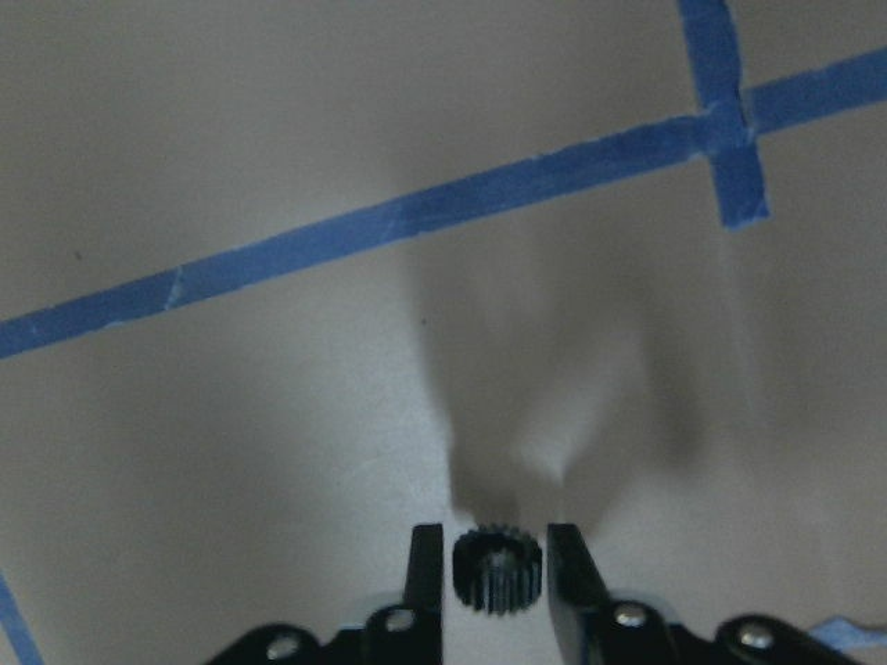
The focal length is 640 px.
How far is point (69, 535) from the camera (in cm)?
19.9
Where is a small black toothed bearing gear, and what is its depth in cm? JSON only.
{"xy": [496, 560], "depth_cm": 14.9}
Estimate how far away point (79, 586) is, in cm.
20.3
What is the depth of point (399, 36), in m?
0.145
